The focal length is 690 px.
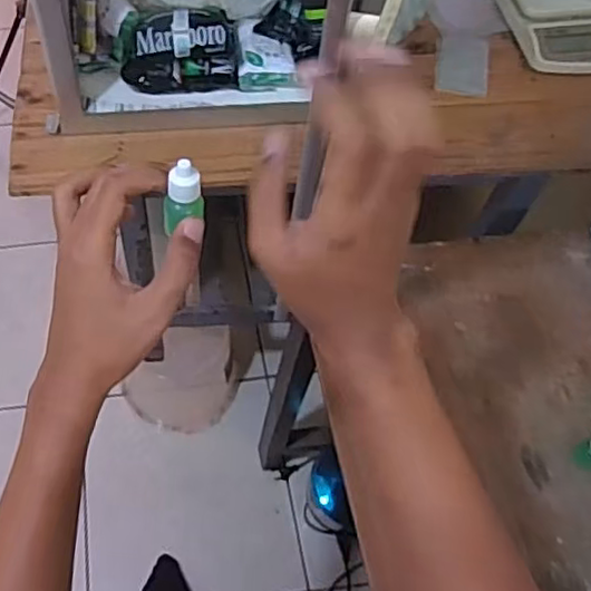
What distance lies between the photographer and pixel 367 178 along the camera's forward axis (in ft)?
1.037

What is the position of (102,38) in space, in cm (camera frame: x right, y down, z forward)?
(-21.7, -28.9, 71.5)

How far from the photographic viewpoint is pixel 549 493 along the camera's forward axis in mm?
749

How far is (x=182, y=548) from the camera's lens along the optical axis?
1.344 meters

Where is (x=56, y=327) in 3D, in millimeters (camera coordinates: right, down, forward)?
(-141, 18, 394)

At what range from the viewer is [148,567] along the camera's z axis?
132.4 centimetres

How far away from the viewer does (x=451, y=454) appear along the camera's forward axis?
1.270ft

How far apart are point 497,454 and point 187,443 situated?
31.34 inches

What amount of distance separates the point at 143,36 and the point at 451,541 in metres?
0.566

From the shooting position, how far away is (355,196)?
0.318 metres

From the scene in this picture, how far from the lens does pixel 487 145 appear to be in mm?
807

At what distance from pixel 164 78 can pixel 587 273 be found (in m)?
0.528

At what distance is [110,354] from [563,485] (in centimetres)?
52.5

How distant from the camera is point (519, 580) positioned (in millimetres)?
384

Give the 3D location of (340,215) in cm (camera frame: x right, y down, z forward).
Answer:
(1.9, -3.9, 32.3)

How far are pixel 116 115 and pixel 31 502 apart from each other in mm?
493

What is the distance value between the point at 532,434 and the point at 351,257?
486 mm

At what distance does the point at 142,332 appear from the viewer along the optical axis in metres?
0.385
